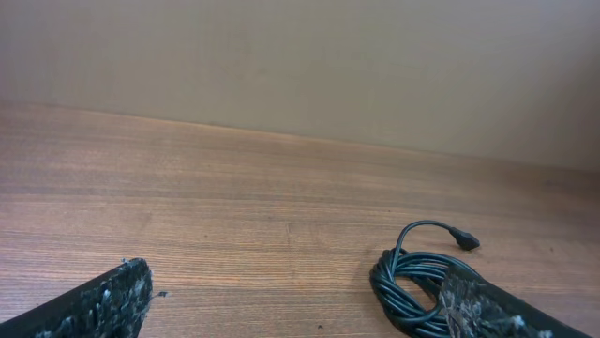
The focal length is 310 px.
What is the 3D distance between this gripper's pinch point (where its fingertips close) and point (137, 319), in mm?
48

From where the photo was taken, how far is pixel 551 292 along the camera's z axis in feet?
1.22

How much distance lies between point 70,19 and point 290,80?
0.37 meters

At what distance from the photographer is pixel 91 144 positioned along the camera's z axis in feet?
1.50

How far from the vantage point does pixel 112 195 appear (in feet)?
1.22

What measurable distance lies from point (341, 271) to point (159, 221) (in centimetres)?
21.5

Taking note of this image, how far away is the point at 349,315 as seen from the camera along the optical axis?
289 mm

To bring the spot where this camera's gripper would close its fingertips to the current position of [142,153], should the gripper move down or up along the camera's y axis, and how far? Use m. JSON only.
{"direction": "up", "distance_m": 0.059}

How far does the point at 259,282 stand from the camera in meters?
0.30

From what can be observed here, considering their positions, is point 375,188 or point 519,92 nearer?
point 375,188

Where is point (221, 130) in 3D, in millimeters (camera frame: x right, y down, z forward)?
(-153, -77, 590)

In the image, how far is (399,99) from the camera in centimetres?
63.1

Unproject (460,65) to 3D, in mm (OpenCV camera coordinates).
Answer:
(323, -211, 608)

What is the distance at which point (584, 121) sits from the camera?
72.1 cm

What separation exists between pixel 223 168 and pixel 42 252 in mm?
240

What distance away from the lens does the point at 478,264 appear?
39.2cm

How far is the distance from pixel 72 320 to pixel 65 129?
1.770 feet

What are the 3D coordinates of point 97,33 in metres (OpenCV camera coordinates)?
(-0.336, -0.226, 0.499)

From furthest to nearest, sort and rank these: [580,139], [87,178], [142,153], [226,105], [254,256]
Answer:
[580,139] → [226,105] → [142,153] → [87,178] → [254,256]

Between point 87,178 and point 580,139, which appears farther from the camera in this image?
point 580,139

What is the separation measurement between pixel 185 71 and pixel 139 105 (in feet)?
0.37

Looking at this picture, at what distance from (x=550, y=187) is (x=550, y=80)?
233mm

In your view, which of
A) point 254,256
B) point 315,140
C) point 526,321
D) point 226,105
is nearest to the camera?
point 526,321

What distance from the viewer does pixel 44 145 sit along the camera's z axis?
17.11 inches

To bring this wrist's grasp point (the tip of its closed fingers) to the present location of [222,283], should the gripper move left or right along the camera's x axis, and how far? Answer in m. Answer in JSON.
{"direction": "left", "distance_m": 0.075}

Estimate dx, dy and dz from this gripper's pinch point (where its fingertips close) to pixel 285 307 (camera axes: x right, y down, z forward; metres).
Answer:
(-0.013, 0.095, 0.188)

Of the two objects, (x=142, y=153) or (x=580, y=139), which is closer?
(x=142, y=153)
